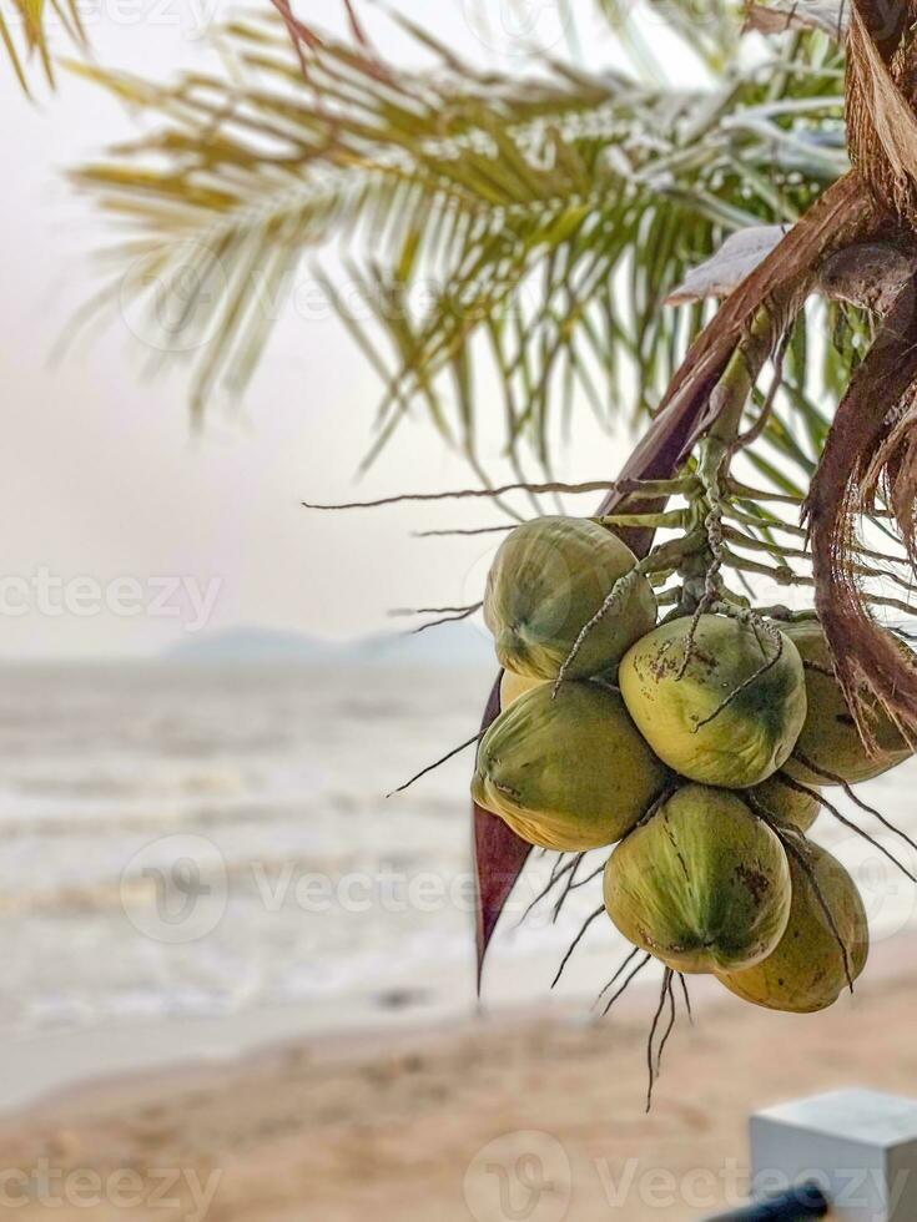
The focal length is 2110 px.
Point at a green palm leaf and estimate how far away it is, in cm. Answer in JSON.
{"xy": [459, 216], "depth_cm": 411.2}
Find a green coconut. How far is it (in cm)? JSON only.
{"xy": [567, 767], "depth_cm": 214.6}
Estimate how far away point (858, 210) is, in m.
2.26
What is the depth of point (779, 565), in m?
2.29
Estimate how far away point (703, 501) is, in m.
2.21
